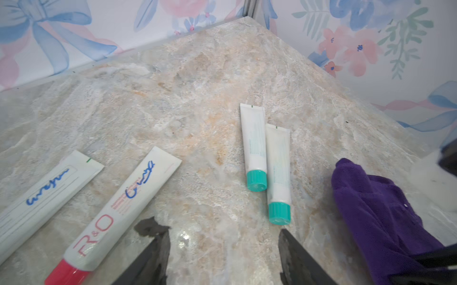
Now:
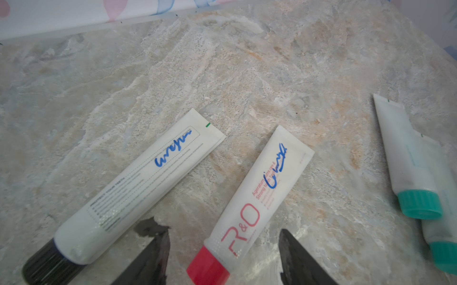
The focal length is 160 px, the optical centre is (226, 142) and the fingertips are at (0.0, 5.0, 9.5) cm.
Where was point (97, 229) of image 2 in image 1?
out of view
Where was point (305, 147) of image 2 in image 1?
[174, 158]
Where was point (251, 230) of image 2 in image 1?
[102, 234]
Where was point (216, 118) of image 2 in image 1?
[99, 153]
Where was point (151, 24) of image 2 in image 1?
[42, 87]
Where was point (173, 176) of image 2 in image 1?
[44, 209]
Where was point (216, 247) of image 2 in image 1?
[69, 254]
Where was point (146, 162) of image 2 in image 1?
[17, 204]
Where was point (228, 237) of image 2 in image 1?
[79, 244]
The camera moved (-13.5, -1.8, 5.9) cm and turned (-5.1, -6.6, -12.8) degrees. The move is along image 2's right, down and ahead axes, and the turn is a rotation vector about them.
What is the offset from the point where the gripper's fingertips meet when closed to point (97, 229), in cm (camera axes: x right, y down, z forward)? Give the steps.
Match in image 1: out of view, so can't triangulate
Depth by eye ~ 10.9 cm
Right of the camera ~ -8.8 cm
Down from the camera ~ 5.5 cm
From the fingertips = (right, down, depth) - fingertips = (-8.8, 5.5, 10.9) - (0.0, 5.0, 9.5) = (-8.8, 0.5, 1.4) cm
Between the fingers? no
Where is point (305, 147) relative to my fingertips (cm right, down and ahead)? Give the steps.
Match in image 1: (174, 158)
Lens distortion: small
Without the rotation = (174, 158) rotated by (5.1, 6.6, 12.8) degrees = (193, 134)
Disparity in x = 193 - 305 = -112 px
Pixels from centre = 193 - 226 = -33 px
Depth = (focal length * move right - pixels from centre * move ahead) / disparity = (160 * (-13.5) - (-33) * 5.9) / (-112) = (-2160 - (-194.7)) / (-112) = -1965.3 / (-112) = 17.5 cm
Right of the camera = (x - centre x) * depth / focal length = (305 - 226) * 17.5 / 160 = 8.6 cm
Down from the camera = (y - centre y) * depth / focal length = (147 - 142) * 17.5 / 160 = 0.5 cm
From the fingertips = (right, down, depth) - fingertips = (8.6, 0.5, 17.5) - (0.0, 5.0, 9.5) = (8.6, -4.5, 8.0) cm
Between the fingers? no
